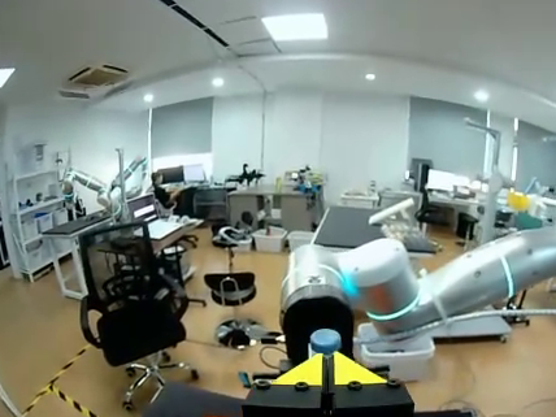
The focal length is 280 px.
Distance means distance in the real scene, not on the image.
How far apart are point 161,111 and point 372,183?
4653 mm

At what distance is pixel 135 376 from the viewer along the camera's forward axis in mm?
1368

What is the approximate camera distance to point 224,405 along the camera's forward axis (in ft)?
1.467

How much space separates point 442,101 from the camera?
169.62 inches

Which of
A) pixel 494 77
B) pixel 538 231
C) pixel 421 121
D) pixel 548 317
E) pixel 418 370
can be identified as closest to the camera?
pixel 538 231

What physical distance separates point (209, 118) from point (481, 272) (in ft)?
18.262

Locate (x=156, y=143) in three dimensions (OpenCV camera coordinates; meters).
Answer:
(-2.710, -1.496, 5.594)

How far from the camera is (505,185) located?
141.4 cm

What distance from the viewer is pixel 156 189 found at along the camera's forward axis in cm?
464.3

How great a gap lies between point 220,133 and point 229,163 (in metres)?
0.640

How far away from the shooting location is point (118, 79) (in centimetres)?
331.6

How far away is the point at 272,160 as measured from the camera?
5045 millimetres

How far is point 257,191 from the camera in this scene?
3.805 metres

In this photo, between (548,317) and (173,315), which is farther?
(548,317)

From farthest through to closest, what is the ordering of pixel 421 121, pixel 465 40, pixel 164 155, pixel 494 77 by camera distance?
pixel 164 155 → pixel 421 121 → pixel 494 77 → pixel 465 40

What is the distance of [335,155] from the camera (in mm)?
4848

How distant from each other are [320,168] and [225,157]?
6.051ft

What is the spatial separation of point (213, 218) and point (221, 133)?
1676 millimetres

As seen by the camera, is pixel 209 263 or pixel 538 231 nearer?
pixel 538 231

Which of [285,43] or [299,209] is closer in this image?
[285,43]

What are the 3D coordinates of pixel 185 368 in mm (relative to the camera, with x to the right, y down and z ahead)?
(-647, 989, 1498)

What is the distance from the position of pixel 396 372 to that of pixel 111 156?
566.0 cm

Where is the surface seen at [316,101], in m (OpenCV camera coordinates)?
(0.621, -1.942, 4.700)
